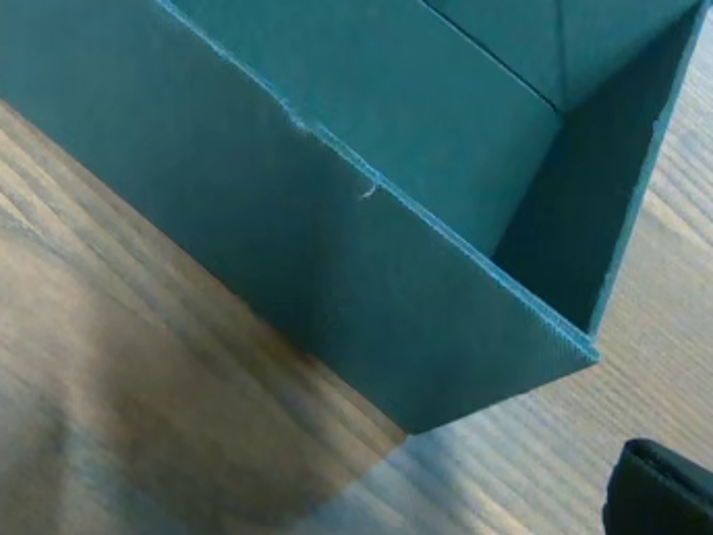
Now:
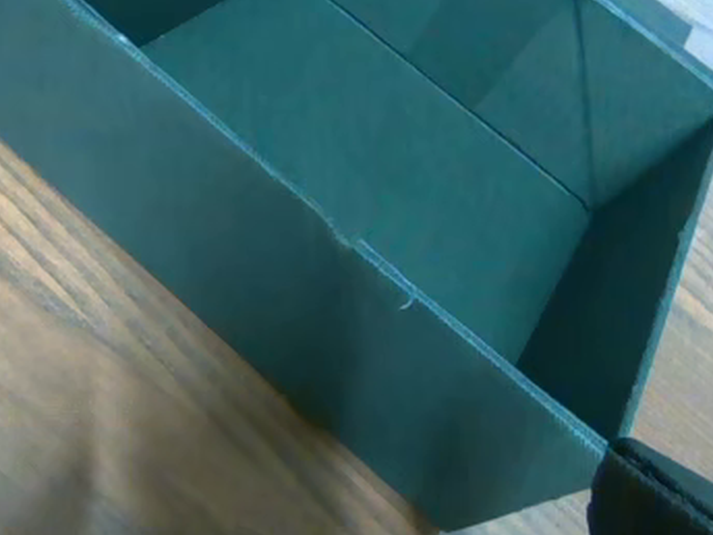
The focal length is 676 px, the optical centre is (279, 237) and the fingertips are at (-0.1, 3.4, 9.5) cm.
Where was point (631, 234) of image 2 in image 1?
[602, 134]
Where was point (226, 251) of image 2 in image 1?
[177, 146]
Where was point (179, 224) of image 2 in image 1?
[125, 118]
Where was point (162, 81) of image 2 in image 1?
out of view
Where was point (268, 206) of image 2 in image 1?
[218, 90]
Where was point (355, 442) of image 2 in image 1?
[319, 346]
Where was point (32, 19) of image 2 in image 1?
out of view
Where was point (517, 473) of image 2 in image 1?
[486, 370]
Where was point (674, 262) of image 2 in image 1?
[647, 154]
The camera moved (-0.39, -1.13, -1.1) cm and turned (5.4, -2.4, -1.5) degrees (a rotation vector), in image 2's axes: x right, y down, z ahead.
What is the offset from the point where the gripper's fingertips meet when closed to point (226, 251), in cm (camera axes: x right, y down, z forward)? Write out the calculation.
In image 1: (177, 146)
Lens distortion: small
Without the rotation = (177, 146) rotated by (-5.4, 2.4, 1.5) degrees = (208, 208)
Shift in y = 208 - 251 = -43 px
Pixels from centre = 208 - 237 = -29 px
Depth = (focal length * move down - pixels from centre * move ahead) / shift = (676 * (-1.13) - (-29) * (-1.1)) / (-43) = (-763.88 - 31.9) / (-43) = -795.78 / (-43) = 18.5 cm
Right of the camera = (x - centre x) * depth / focal length = (226 - 279) * 18.5 / 676 = -1.5 cm
Down from the camera = (y - centre y) * depth / focal length = (251 - 237) * 18.5 / 676 = 0.4 cm
Offset = (right, down, depth) - fingertips = (-1.5, 0.4, 18.5) - (-0.1, 3.4, 9.5) = (-1.4, -3.0, 9.0) cm
If I closed now, would that point be between the fingertips? no
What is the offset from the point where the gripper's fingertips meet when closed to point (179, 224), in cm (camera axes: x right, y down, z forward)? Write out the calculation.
In image 1: (125, 118)
Lens distortion: small
Without the rotation = (125, 118) rotated by (-5.4, 2.4, 1.5) degrees = (158, 180)
Shift in y = 180 - 224 = -44 px
Pixels from centre = 180 - 237 = -57 px
Depth = (focal length * move down - pixels from centre * move ahead) / shift = (676 * (-1.13) - (-57) * (-1.1)) / (-44) = (-763.88 - 62.7) / (-44) = -826.58 / (-44) = 18.8 cm
Right of the camera = (x - centre x) * depth / focal length = (179 - 279) * 18.8 / 676 = -2.8 cm
Down from the camera = (y - centre y) * depth / focal length = (224 - 237) * 18.8 / 676 = -0.4 cm
Offset = (right, down, depth) - fingertips = (-2.8, -0.4, 18.8) - (-0.1, 3.4, 9.5) = (-2.7, -3.8, 9.3) cm
If I closed now, would that point be between the fingertips? no
